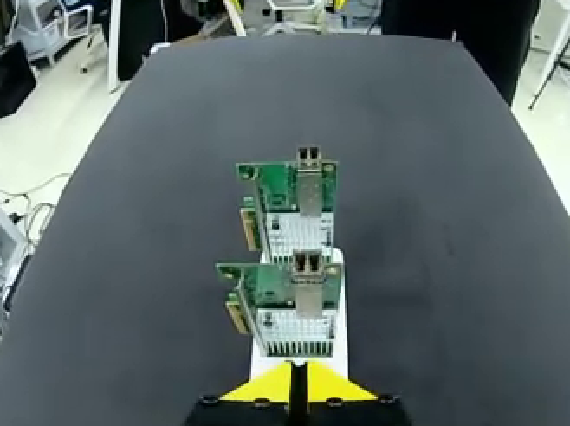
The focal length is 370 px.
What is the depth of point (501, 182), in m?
0.410
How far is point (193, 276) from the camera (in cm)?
34.8
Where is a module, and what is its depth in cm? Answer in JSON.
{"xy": [288, 210], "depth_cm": 25.5}
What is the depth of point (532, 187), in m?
0.404
